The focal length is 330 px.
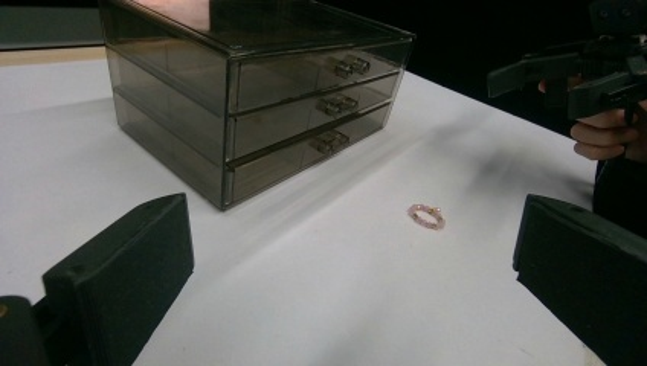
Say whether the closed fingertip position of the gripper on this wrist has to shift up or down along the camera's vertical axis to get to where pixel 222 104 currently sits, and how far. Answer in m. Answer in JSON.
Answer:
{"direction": "up", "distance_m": 0.049}

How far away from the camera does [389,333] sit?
179 mm

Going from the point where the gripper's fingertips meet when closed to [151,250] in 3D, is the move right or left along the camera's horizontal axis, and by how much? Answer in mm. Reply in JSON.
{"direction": "left", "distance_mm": 45}

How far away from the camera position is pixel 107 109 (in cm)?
29.5

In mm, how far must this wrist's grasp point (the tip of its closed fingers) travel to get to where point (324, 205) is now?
142

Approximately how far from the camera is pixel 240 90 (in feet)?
0.59

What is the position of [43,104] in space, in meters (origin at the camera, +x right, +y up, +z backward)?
(-0.237, 0.066, -0.279)

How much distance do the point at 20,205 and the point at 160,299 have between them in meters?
0.19

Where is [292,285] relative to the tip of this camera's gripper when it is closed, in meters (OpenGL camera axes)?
(-0.028, -0.053, -0.078)

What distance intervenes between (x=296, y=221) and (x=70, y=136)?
188 millimetres

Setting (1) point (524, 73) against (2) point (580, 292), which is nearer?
(2) point (580, 292)

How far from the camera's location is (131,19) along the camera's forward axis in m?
0.21

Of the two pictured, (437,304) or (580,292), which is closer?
(580,292)

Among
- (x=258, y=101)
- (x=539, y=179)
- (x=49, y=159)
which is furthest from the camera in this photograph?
(x=539, y=179)

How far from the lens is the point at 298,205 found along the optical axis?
0.25 metres

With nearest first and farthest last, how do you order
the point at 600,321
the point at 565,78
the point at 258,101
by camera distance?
1. the point at 600,321
2. the point at 258,101
3. the point at 565,78

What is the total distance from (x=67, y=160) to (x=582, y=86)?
37.0 cm

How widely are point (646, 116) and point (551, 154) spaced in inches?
5.60

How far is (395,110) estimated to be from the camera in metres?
0.44

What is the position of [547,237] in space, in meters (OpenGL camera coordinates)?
(0.052, -0.013, -0.075)

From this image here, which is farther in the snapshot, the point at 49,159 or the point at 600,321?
the point at 49,159

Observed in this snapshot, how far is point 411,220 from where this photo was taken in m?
0.26

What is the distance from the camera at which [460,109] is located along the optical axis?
1.661 ft

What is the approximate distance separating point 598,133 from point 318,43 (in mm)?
282

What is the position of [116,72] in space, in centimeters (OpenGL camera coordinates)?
(-15.3, 8.2, -24.5)

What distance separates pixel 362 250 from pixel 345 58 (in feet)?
0.46

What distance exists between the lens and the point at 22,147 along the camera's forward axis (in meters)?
0.23
